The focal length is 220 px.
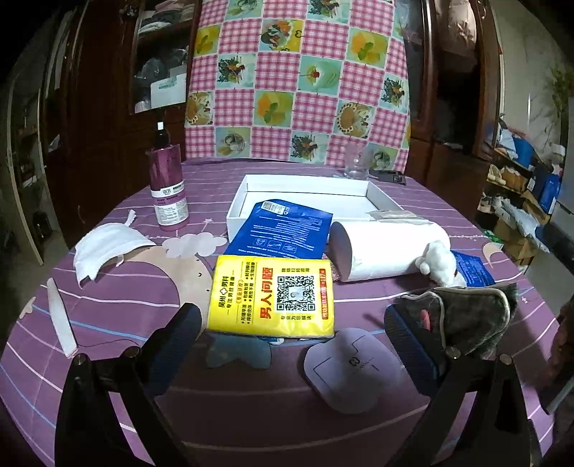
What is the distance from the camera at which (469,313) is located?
103 millimetres

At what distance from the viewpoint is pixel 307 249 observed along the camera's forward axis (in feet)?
0.76

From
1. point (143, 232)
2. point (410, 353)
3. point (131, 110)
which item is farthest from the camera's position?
point (131, 110)

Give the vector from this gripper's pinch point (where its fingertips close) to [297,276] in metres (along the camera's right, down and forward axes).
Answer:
(0.005, -0.005, 0.053)

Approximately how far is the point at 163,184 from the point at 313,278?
0.25 m

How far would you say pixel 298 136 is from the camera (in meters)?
0.64

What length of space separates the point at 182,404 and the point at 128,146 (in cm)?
91.1

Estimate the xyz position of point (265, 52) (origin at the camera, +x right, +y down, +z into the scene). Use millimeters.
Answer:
(-76, -545, 459)

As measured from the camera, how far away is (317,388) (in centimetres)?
12.2

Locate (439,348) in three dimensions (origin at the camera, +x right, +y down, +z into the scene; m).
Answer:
(0.060, 0.044, 0.067)

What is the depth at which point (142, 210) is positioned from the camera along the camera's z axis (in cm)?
37.5

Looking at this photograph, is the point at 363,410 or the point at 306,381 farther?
the point at 306,381

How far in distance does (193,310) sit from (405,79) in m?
0.77

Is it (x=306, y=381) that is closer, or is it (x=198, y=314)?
(x=198, y=314)

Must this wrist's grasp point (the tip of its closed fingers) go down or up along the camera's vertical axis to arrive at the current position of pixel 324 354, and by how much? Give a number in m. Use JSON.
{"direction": "down", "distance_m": 0.048}

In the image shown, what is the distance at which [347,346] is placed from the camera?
150mm

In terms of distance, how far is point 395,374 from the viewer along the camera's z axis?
12.6 centimetres

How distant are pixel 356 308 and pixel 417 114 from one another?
76.2 cm

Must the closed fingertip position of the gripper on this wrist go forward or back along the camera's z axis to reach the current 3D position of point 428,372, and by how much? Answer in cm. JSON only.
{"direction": "back", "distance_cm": 6.9}

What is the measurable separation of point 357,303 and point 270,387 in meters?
0.12

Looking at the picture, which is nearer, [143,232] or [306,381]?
[306,381]

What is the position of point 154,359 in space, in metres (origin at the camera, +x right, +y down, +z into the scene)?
(-0.053, 0.045, 0.063)

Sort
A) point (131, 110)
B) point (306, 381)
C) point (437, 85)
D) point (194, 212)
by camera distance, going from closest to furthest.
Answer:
point (306, 381) → point (194, 212) → point (437, 85) → point (131, 110)

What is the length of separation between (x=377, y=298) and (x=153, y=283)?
249 mm

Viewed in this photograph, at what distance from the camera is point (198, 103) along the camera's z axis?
0.56 meters

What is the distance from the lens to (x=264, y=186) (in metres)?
0.45

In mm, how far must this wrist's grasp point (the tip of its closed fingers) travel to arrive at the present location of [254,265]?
66
